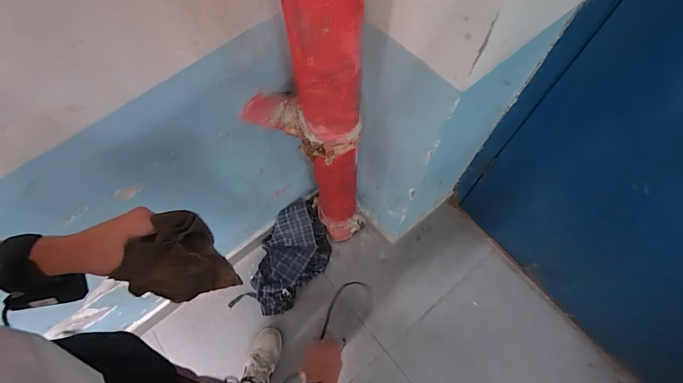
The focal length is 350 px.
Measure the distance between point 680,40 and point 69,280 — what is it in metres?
0.938

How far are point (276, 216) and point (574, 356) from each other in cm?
105.1

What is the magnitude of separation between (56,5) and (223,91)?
263 millimetres

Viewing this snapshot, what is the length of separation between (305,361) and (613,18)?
0.759 metres

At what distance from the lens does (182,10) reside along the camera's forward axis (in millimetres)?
488

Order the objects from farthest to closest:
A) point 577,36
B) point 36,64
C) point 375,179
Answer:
point 375,179, point 577,36, point 36,64

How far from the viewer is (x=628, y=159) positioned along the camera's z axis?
759 mm

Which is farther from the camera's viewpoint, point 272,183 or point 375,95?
point 272,183

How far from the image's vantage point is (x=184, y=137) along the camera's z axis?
688mm

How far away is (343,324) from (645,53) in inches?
38.79

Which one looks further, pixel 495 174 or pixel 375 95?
pixel 495 174

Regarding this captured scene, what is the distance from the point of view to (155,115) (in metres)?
0.606

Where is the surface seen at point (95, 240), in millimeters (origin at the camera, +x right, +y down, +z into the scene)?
(-259, 51, 371)

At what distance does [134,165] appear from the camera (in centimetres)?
64.5

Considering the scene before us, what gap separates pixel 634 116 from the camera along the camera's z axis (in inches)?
27.62

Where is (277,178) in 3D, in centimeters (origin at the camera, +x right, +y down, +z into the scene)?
(-18.9, -4.0, 103.5)

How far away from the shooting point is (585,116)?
0.748 metres

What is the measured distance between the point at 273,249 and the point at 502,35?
972mm

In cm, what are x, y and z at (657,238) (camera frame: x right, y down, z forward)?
(71.6, 10.6, 79.9)

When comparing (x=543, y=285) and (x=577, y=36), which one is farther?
(x=543, y=285)

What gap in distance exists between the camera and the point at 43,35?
43.9 cm

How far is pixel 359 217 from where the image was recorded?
1.128m

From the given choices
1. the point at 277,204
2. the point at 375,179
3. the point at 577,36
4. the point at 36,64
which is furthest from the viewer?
the point at 277,204
